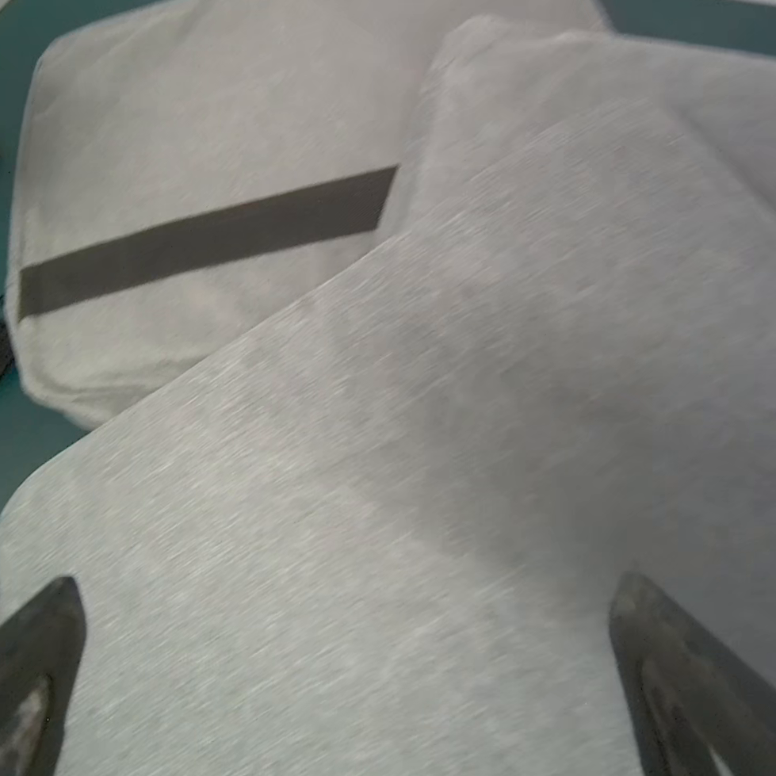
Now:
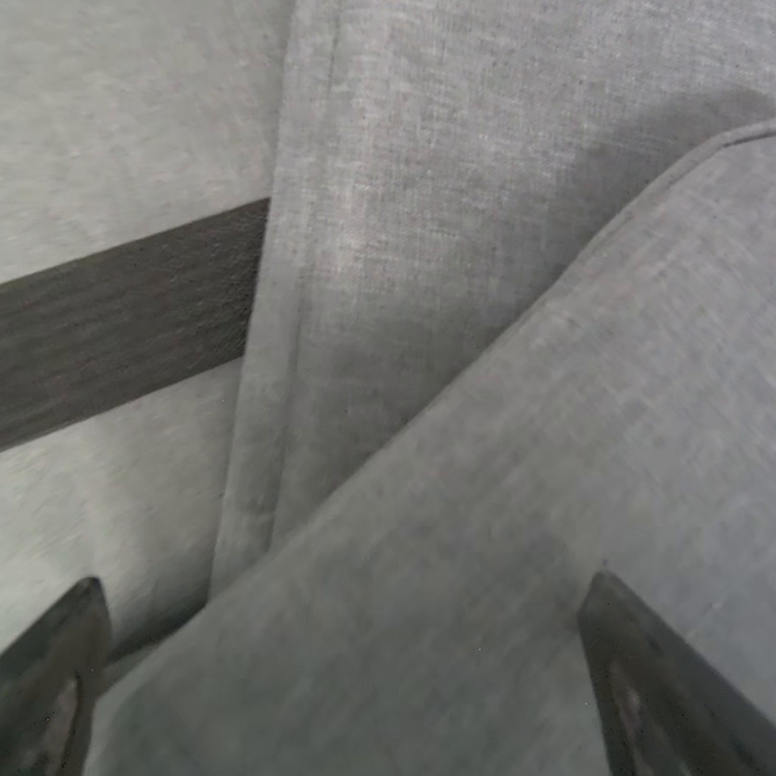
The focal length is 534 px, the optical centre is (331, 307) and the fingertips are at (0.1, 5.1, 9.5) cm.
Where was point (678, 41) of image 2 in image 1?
[592, 82]
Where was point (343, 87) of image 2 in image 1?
[430, 114]
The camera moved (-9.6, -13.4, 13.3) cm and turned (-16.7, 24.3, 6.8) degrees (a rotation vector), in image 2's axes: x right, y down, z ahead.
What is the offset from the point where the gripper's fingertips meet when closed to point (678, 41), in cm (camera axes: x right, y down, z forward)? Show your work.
In image 1: (592, 82)
Lens distortion: small
Without the rotation = (592, 82) rotated by (16.7, -24.3, -6.8) degrees = (330, -116)
Disparity in x = 330 - 678 = -348 px
Pixels from centre = 330 - 331 = -1 px
Depth = (focal length * move right - pixels from centre * move ahead) / disparity = (534 * (-9.6) - (-1) * 13.3) / (-348) = (-5126.4 - (-13.3)) / (-348) = -5113.1 / (-348) = 14.7 cm
Right of the camera ≈ 9.6 cm
Down from the camera ≈ -6.8 cm
Offset = (right, down, depth) - fingertips = (9.6, -6.8, 14.7) - (0.1, 5.1, 9.5) = (9.5, -11.9, 5.2) cm
If I closed now, would that point be between the fingertips? no
